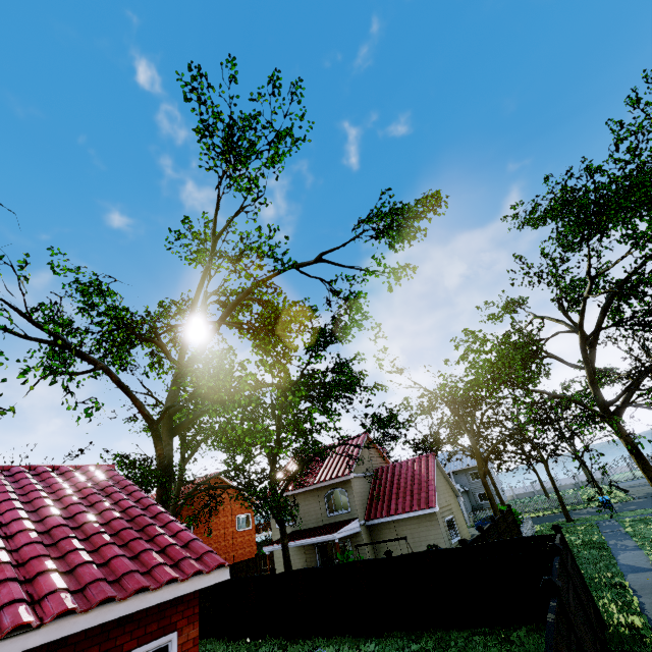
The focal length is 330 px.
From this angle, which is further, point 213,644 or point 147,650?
point 213,644

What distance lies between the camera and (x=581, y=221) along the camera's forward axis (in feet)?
34.2

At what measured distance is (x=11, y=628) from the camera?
423 centimetres

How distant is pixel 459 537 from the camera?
22422mm

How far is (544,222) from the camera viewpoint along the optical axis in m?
36.4

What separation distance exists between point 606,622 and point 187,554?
1207 cm

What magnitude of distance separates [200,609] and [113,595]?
16030 millimetres

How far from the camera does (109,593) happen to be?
5.20m

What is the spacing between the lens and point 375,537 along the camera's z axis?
73.5ft

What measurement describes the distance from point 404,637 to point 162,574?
9777 millimetres

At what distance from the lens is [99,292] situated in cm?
1800

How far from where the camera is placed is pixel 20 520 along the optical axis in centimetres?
650

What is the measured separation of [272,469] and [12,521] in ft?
37.5

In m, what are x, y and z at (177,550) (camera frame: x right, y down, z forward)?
(-3.11, 4.72, 6.85)

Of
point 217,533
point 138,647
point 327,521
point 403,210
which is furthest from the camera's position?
point 217,533

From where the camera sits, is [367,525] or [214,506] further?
[214,506]

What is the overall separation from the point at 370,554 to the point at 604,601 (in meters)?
13.9

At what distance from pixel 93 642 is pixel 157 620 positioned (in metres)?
1.09

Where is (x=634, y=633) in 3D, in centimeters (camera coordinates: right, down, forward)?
(817, 814, 864)

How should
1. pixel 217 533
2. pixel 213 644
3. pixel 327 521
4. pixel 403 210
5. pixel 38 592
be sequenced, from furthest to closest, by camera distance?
pixel 217 533
pixel 327 521
pixel 403 210
pixel 213 644
pixel 38 592

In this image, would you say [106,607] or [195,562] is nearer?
[106,607]

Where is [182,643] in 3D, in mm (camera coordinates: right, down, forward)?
(-2754, 6107, 6273)

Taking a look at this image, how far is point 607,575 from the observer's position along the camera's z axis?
1312cm
